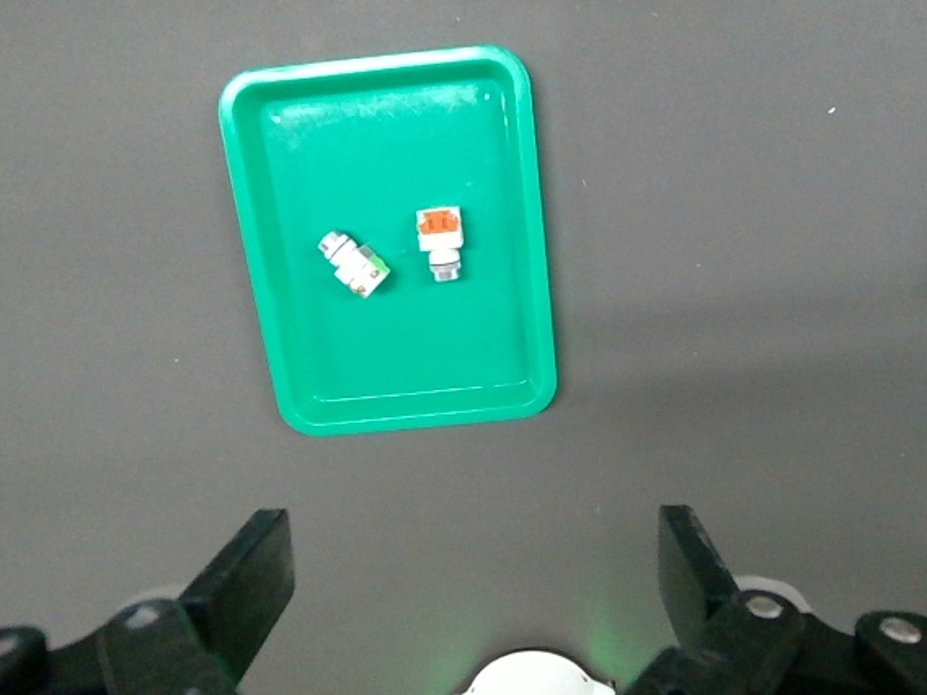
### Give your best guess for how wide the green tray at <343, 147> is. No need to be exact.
About 26 centimeters across.

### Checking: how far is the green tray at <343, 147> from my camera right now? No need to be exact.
It's 56 centimeters away.

